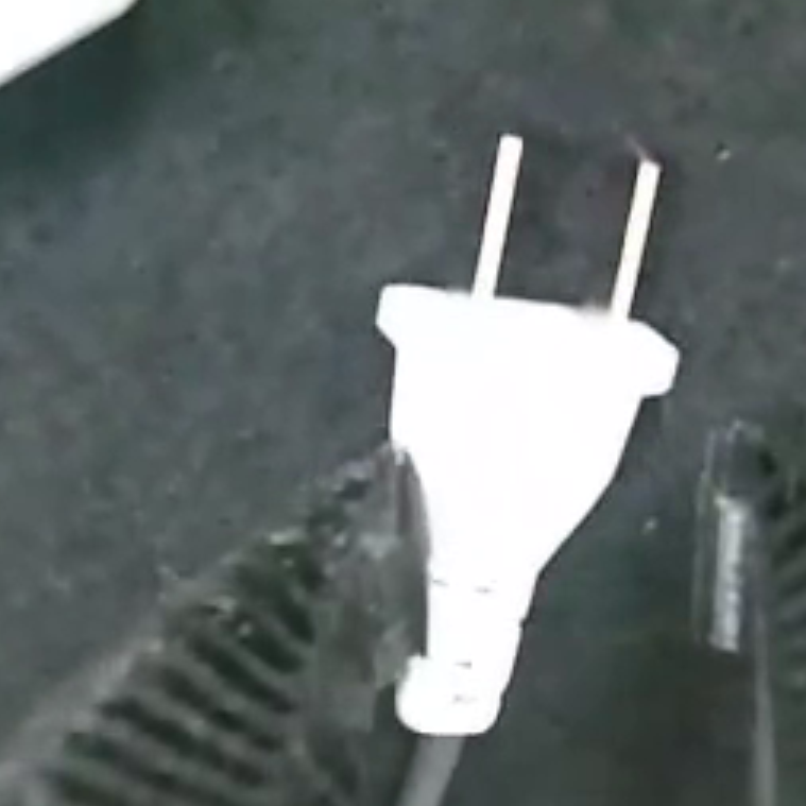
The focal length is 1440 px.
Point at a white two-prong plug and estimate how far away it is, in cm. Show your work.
Pixel: (524, 409)
Edge pixels: (389, 440), (630, 429)
Apparent size = sqrt((630 - 389)**2 + (440 - 429)**2) = 241 px
True size ~ 2.0 cm
Distance from the camera = focal length * true size / apparent size = 1440 * 2.0 / 241 = 12.0 cm
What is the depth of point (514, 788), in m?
0.136
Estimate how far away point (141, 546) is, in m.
0.124
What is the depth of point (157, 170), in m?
0.117
